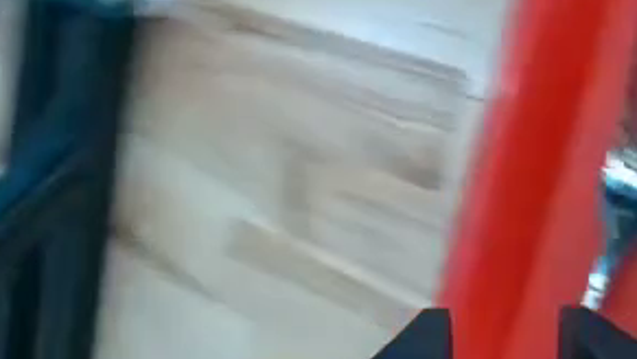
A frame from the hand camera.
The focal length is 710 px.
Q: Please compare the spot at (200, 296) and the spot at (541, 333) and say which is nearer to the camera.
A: spot at (541, 333)
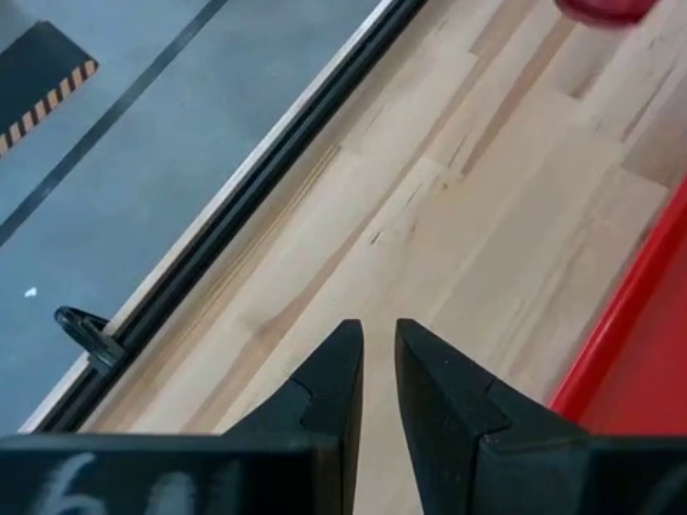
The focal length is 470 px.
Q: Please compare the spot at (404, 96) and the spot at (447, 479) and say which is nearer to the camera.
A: spot at (447, 479)
